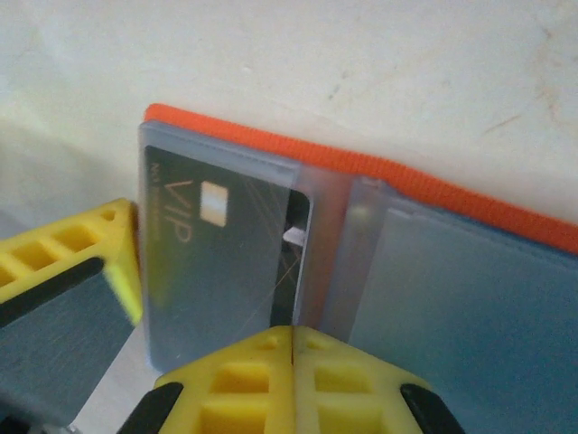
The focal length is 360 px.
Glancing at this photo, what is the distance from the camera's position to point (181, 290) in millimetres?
109

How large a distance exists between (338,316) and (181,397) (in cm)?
4.4

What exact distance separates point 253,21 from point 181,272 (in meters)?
0.072

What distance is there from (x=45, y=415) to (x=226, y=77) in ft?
0.344

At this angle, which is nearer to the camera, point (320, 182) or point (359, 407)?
point (359, 407)

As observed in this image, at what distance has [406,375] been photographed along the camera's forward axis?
0.067 meters

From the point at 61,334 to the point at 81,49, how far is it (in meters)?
0.090

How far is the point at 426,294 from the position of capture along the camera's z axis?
0.256 feet

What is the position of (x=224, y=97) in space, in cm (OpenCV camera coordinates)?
(-1.7, -3.2, 9.5)

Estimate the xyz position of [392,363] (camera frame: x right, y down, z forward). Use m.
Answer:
(0.026, 0.036, 0.087)

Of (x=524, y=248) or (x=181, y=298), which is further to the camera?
(x=181, y=298)

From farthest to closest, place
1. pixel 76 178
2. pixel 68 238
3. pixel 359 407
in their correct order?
1. pixel 76 178
2. pixel 68 238
3. pixel 359 407

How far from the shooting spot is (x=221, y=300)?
103 millimetres

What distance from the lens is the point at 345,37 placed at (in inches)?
2.98

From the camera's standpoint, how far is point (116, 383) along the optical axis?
0.589 feet

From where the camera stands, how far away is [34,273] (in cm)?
8.6

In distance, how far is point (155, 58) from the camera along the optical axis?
4.03 inches
